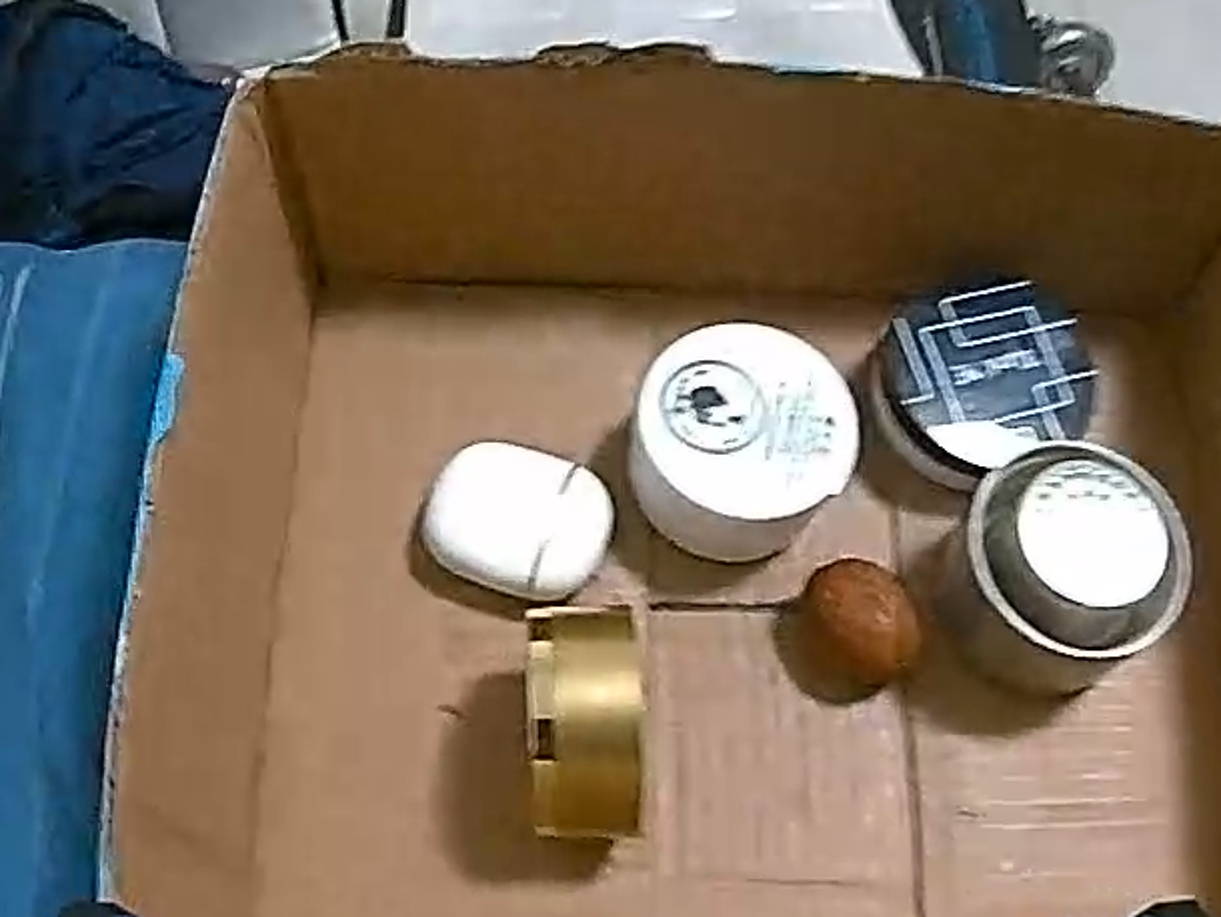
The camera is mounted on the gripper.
In a photo editor, should I drag the walnut right or left to bring it horizontally closer to the steel filter cup?
=> right
To drag the gold lid away from the walnut, should I pull it leftward in the picture?
=> yes
After the wrist spins the camera 360 degrees about its viewing axis, where does the steel filter cup appear, left or right?
=> right
If the photo were rotated a quarter turn counterclockwise, would the open cardboard box @ <1215, 203> end up nearer the top or bottom?
=> top
